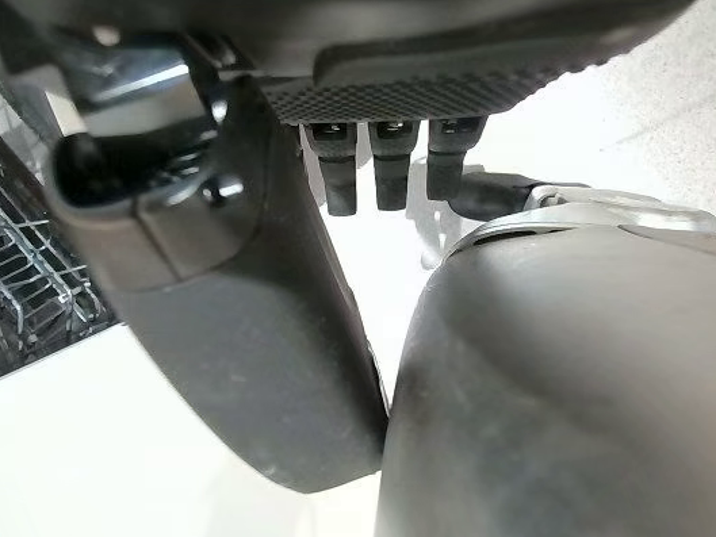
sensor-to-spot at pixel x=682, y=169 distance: 0.63 m.
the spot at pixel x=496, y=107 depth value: 0.07 m.
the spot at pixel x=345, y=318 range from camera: 0.06 m.
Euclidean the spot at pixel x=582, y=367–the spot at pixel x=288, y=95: 0.06 m.
